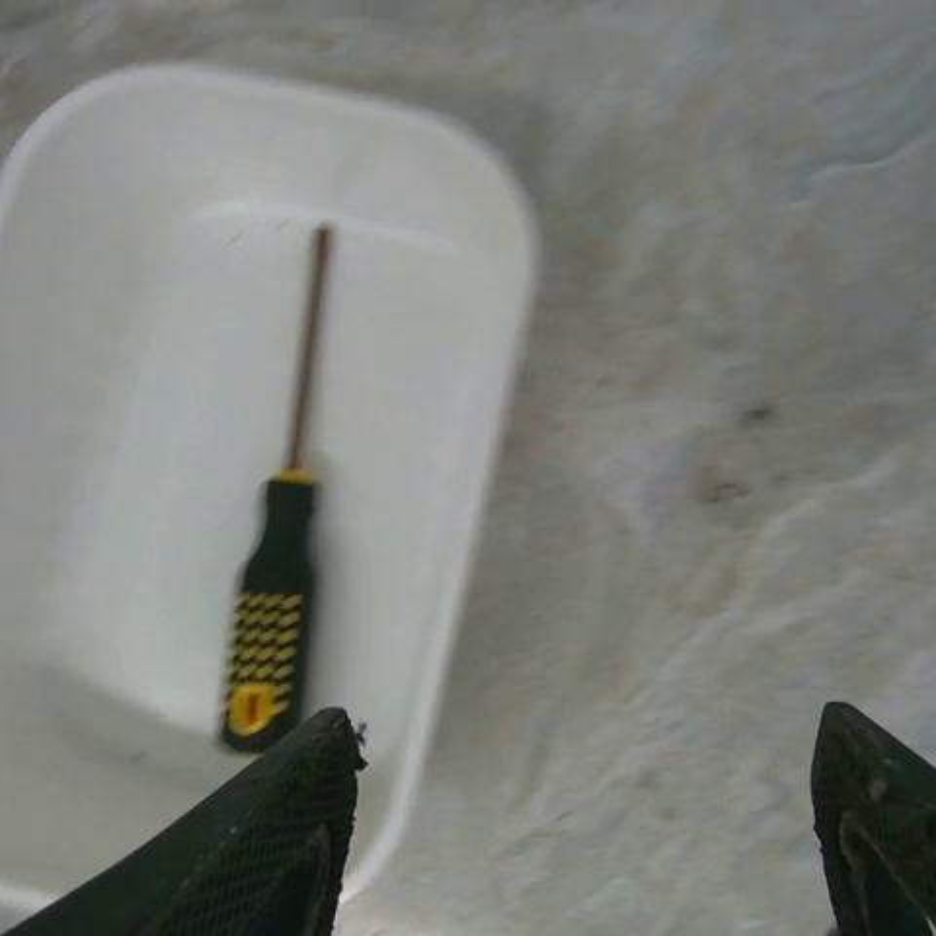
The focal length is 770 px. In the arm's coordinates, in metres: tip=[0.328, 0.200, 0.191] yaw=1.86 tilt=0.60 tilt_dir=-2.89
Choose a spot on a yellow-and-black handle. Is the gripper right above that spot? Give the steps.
Yellow-and-black handle: at (272, 585)
Going straight down, the gripper lands at: (569, 640)
Offset right in the image ≈ -0.097 m
Offset up in the image ≈ 0.020 m
Image right, in the arm's axes = (cos(yaw), sin(yaw)) = (cos(1.86), sin(1.86)) = (-0.285, 0.958)
Image up, in the arm's axes = (-sin(yaw), cos(yaw)) = (-0.958, -0.285)
Move = offset right * image right + offset up * image up = -0.097 * (-0.285, 0.958) + 0.020 * (-0.958, -0.285) = (0.008, -0.099) m
Target = tip + move = (0.328, 0.200) + (0.008, -0.099) = (0.336, 0.101) m
Distance to move = sqrt(0.008^2 + (-0.099)^2) = 0.099 m
Lined up (within 0.02 m)? 0.099 >= 0.02, so no
